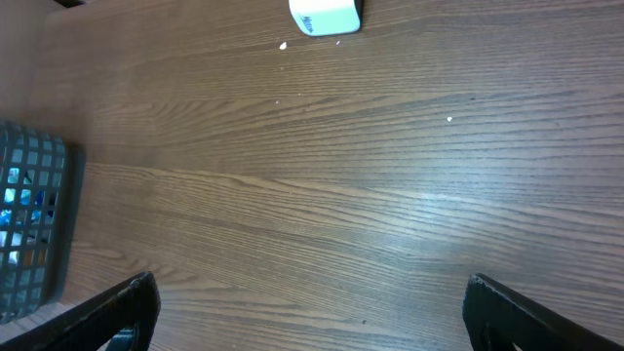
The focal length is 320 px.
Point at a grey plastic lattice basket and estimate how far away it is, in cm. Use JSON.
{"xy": [42, 169], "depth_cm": 58.6}
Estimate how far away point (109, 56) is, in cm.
68.3
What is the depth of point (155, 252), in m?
0.543
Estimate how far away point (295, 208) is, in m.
0.440
